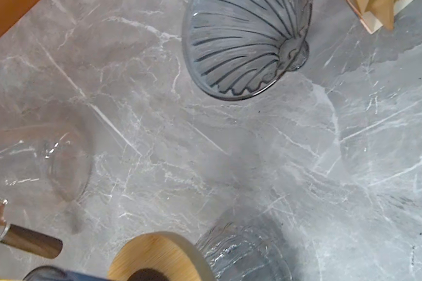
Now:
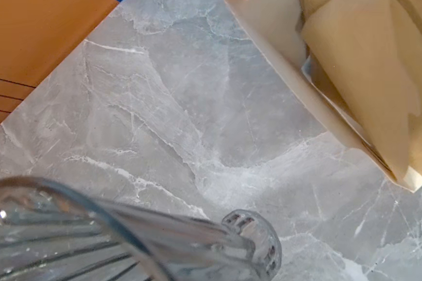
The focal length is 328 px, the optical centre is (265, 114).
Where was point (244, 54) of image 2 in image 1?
out of view
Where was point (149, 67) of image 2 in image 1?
out of view
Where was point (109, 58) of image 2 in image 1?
out of view
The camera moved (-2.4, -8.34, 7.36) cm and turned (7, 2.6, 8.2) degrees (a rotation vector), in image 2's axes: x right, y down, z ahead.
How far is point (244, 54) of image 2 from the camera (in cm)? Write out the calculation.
In image 1: out of view, so can't triangulate
Depth by eye: about 28.3 cm
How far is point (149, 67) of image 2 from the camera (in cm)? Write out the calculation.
In image 1: out of view, so can't triangulate
Depth by eye: about 34.1 cm
